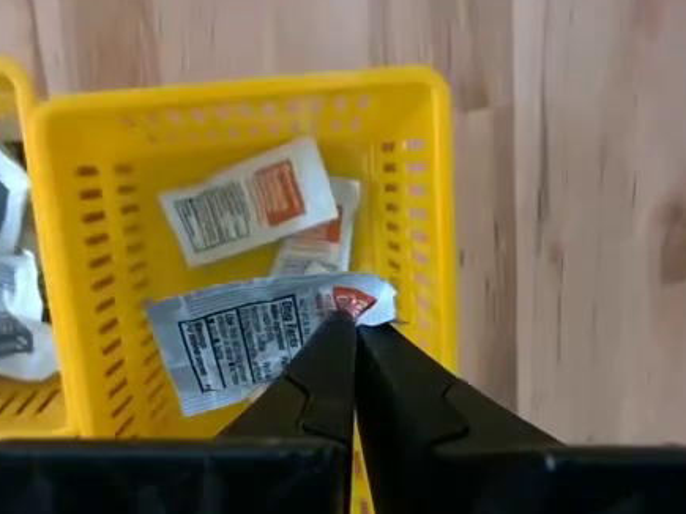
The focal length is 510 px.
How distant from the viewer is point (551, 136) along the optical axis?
20.1 cm

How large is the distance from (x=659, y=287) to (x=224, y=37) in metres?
0.198

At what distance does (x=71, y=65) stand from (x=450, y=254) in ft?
0.512

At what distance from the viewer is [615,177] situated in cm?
20.5

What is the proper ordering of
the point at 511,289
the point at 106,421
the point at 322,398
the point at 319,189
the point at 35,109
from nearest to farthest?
1. the point at 322,398
2. the point at 35,109
3. the point at 106,421
4. the point at 319,189
5. the point at 511,289

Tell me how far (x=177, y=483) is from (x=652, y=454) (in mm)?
33

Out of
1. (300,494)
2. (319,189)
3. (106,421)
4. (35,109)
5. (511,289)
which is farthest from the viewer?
(511,289)

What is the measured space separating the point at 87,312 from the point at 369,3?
146 millimetres

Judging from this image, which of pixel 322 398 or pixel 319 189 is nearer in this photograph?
pixel 322 398

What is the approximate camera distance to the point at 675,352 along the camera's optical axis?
0.717 feet

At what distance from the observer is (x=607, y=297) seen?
21.3 cm

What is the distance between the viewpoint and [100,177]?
16.0 cm

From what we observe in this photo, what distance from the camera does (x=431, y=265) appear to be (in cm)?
15.0

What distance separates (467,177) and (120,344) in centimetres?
14.2

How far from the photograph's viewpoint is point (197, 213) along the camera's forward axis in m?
0.189

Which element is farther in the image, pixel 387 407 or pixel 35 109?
pixel 35 109

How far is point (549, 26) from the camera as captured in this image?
0.194 metres

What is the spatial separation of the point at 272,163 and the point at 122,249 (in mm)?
62

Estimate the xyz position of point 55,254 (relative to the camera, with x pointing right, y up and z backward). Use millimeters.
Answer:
(-81, 1, -139)

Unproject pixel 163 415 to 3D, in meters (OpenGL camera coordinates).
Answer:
(-0.071, -0.062, -0.196)

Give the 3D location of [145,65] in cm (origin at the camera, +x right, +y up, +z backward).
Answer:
(-7.4, 7.2, -18.7)

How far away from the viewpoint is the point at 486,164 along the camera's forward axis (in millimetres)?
201

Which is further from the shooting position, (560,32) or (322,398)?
(560,32)
